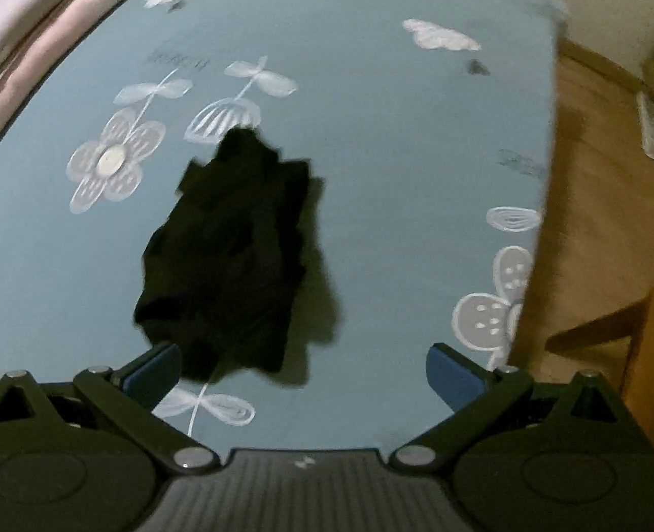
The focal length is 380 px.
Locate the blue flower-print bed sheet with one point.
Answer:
(384,132)

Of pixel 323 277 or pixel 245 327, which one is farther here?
pixel 323 277

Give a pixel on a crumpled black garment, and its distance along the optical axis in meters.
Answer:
(227,258), 0.385 meters

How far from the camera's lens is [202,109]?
53.0 cm

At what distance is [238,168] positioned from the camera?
0.391 m

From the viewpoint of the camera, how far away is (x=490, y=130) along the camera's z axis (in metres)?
0.497

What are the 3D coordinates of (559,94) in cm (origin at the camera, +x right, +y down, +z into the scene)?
(85.5, -60.9, 108.4)

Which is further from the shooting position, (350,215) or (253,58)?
(253,58)

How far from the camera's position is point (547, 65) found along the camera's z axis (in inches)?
21.29

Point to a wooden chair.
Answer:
[632,346]

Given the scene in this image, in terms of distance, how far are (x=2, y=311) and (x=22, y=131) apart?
38.8 cm

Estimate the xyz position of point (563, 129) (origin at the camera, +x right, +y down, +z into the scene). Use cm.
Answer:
(79.9, -44.7, 103.2)

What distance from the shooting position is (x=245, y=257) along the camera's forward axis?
0.379 m

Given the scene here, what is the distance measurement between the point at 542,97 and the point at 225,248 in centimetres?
55.4

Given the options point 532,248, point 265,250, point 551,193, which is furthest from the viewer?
point 551,193

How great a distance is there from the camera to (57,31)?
0.568 m

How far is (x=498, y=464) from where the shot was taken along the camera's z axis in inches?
2.36

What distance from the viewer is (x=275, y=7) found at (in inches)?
24.04

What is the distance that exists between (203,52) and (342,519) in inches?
27.86

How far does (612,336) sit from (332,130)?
0.632 meters
